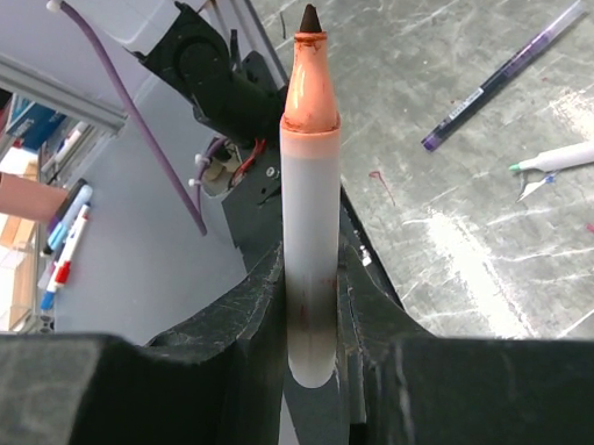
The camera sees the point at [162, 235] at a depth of 56.8 cm.
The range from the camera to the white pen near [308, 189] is 10.5 cm.
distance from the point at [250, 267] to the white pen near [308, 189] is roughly 33.9 cm
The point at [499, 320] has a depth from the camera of 27.6 cm.
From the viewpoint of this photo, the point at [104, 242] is 67.1 cm away.
